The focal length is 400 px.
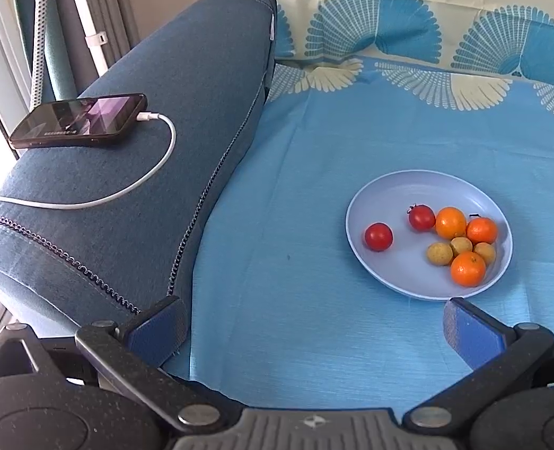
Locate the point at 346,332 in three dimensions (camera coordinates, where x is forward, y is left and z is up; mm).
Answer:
(369, -66, -105)

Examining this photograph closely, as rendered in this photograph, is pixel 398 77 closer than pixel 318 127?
No

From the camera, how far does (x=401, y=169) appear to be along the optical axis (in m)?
0.515

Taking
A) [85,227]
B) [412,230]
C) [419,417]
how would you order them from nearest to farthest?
[419,417], [85,227], [412,230]

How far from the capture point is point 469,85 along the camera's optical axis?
631mm

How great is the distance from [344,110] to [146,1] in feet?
2.295

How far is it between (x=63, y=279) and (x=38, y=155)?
14.9 centimetres

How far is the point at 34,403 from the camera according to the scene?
5.7 cm

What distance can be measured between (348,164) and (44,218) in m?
0.387

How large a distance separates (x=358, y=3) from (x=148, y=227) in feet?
1.800

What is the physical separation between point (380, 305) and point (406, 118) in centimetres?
34.6

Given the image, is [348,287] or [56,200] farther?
[348,287]

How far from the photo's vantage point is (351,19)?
0.642 m

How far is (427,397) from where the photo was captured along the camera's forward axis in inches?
12.37

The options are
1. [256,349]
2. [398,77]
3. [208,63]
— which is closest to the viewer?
[256,349]

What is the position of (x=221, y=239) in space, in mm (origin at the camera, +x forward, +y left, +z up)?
(437, 62, -16)

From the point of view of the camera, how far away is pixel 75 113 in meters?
0.371

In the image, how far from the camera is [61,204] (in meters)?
0.302

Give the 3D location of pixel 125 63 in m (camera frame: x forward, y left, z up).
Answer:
(0.469, 0.207, 0.210)

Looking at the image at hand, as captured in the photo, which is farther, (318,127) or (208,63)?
(318,127)

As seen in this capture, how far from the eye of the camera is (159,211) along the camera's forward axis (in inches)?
14.79

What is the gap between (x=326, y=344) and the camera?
363mm

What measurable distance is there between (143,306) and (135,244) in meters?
0.055
